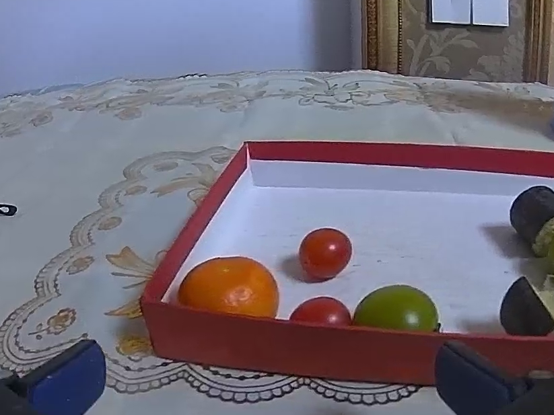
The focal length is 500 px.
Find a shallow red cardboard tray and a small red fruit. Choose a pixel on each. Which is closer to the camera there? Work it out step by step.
Shallow red cardboard tray: at (182, 332), depth ~ 20.9 cm
Small red fruit: at (324, 253), depth ~ 26.0 cm
Depths: 20.9 < 26.0
Answer: shallow red cardboard tray
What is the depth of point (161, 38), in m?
0.958
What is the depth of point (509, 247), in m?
0.282
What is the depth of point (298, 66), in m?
1.014
